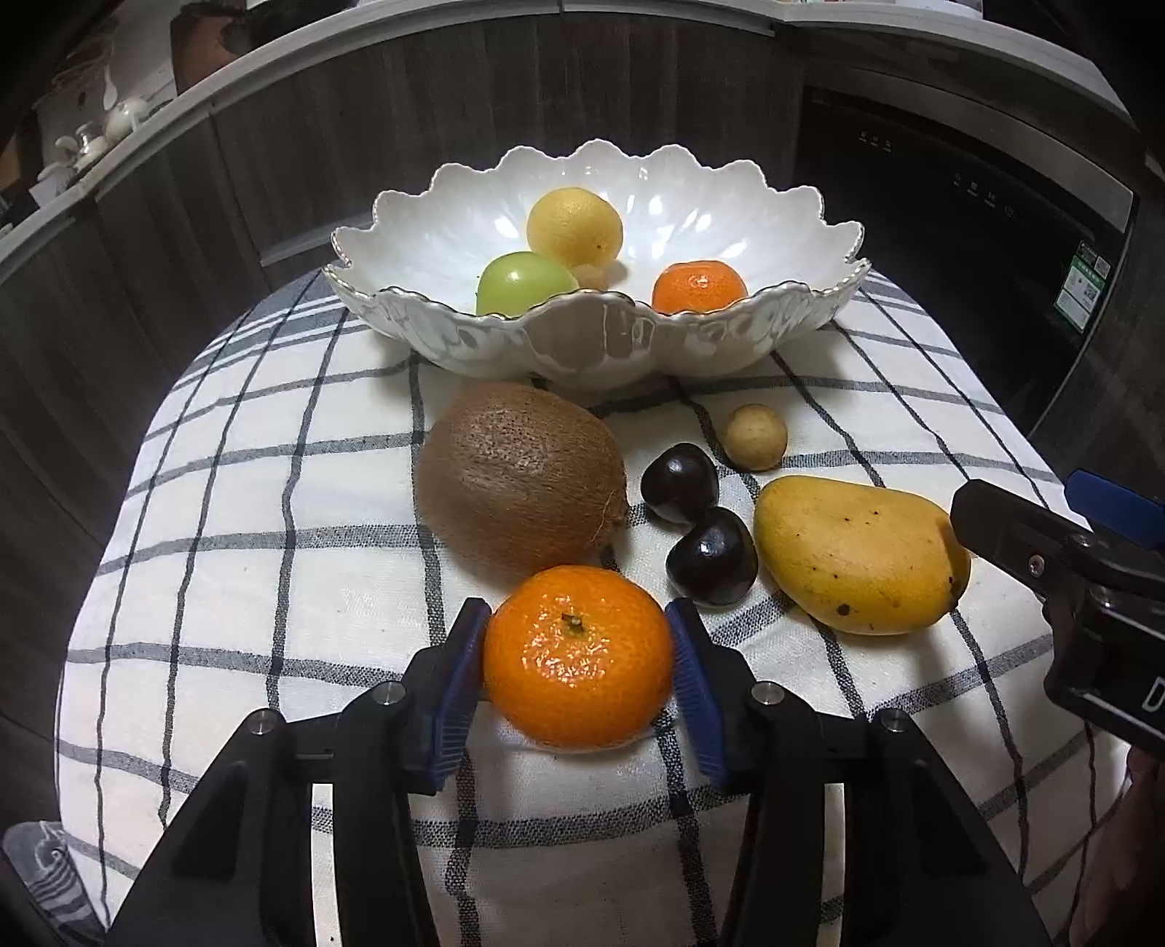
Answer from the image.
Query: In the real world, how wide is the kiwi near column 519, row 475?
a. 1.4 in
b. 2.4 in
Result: b
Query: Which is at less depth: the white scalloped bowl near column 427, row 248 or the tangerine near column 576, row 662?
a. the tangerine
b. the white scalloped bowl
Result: a
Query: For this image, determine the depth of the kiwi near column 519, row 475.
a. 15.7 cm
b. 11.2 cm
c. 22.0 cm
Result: b
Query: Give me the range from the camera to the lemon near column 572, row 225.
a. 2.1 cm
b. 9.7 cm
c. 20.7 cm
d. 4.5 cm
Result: c
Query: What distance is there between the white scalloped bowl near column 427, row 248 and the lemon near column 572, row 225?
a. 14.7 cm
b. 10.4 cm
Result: b
